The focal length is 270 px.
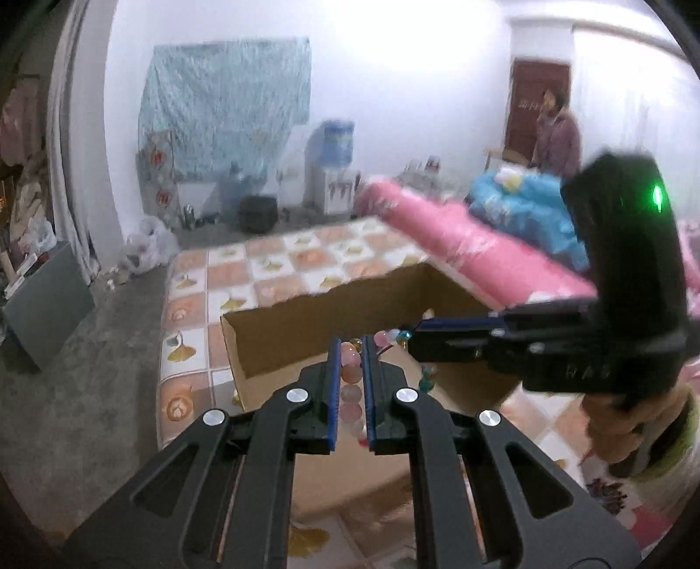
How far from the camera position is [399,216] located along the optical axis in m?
0.80

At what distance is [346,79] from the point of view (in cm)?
165.8

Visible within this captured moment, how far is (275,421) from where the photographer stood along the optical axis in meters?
0.07

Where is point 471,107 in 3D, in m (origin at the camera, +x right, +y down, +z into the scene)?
(1.210, -1.735, 2.119)

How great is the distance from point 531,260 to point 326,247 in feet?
1.79

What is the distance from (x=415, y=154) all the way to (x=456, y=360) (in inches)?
95.85

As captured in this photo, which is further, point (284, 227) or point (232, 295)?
point (284, 227)

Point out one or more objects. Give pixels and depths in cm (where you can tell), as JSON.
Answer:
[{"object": "ginkgo-leaf tile cloth", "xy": [271, 267], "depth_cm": 55.3}, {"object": "pink roll", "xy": [460, 241], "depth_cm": 63.3}, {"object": "bead necklace", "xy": [350, 372]}, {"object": "person", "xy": [556, 131]}, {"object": "open cardboard box", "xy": [280, 320], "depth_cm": 31.0}]

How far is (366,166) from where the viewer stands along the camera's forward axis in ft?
7.00

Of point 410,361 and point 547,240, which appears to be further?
point 547,240

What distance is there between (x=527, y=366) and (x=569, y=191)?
5.08 inches

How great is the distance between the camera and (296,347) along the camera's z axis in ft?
1.11

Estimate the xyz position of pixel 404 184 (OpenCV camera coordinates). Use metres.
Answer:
(0.198, -0.357, 0.964)

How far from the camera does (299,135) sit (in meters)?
1.81

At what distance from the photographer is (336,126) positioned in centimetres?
171.4

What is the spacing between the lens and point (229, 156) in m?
1.70

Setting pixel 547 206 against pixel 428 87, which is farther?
pixel 428 87

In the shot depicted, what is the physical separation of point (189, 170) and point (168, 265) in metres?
0.76
